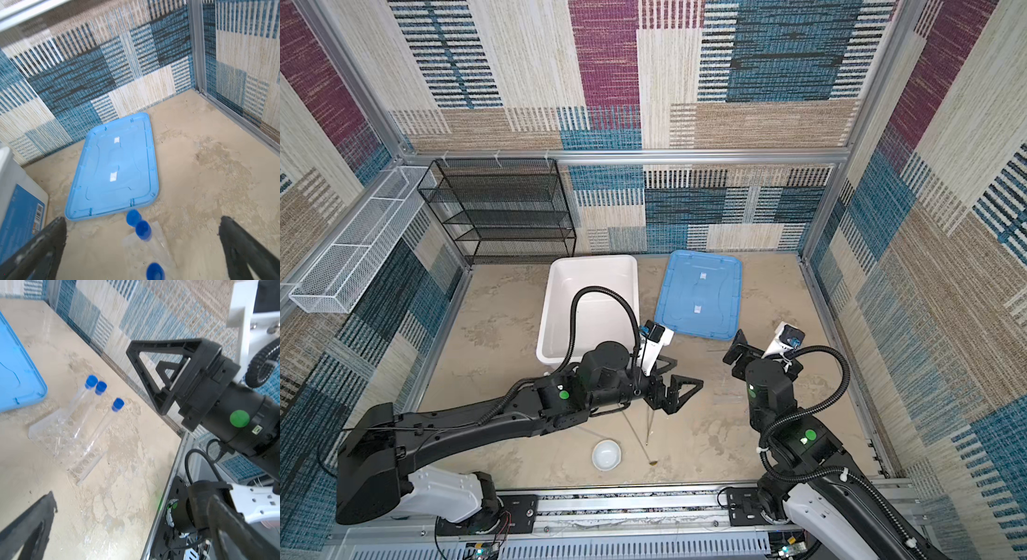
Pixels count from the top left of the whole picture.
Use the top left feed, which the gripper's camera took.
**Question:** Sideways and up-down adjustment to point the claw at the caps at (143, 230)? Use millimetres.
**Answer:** right: 2, down: 67

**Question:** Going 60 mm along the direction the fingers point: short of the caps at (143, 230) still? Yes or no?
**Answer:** No.

